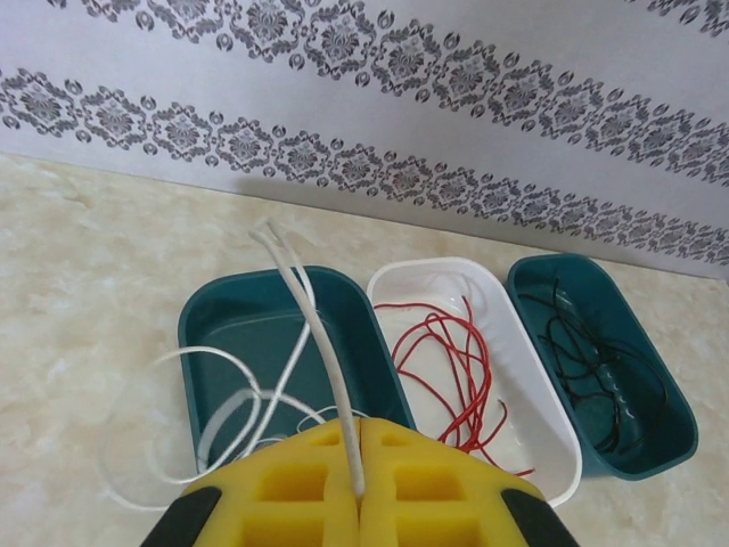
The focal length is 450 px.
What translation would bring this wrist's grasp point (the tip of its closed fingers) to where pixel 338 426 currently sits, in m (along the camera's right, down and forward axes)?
(-0.004, -0.006, -0.009)

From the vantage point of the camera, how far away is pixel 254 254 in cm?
47.4

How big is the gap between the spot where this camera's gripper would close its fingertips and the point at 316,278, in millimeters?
323

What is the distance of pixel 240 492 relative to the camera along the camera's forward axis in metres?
0.063

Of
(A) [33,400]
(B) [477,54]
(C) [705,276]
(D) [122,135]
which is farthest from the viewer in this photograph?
(C) [705,276]

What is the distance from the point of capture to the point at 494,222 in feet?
1.910

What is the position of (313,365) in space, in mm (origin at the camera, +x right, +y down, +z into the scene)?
(-41, 83, 426)

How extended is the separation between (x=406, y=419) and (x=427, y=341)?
0.137m

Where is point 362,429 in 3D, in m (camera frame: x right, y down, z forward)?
(0.001, 0.029, 0.084)

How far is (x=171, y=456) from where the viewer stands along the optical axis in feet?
1.158

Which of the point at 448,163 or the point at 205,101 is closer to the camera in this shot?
the point at 205,101

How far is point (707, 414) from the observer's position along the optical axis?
1.879ft

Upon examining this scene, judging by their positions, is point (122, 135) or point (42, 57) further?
point (122, 135)

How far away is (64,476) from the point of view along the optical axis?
32.4 cm

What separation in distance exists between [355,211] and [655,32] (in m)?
0.333

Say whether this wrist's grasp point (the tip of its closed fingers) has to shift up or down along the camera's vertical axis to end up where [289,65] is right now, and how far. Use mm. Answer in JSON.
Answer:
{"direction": "up", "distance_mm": 216}

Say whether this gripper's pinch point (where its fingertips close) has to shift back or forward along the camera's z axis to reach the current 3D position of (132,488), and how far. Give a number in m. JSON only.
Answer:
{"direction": "forward", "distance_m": 0.240}

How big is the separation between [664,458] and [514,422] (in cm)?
15.4

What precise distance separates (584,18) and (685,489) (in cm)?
50.6

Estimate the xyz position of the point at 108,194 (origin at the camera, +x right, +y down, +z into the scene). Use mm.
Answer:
(-254, -85, 455)

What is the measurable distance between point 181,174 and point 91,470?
0.294m

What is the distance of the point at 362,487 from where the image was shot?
0.064 meters

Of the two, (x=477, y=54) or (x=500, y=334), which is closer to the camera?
(x=477, y=54)

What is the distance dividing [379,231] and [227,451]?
303 mm

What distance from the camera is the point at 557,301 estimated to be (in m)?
0.581

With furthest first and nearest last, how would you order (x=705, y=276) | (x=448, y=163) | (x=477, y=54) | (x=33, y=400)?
(x=705, y=276), (x=448, y=163), (x=477, y=54), (x=33, y=400)

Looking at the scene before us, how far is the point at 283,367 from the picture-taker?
0.416 meters
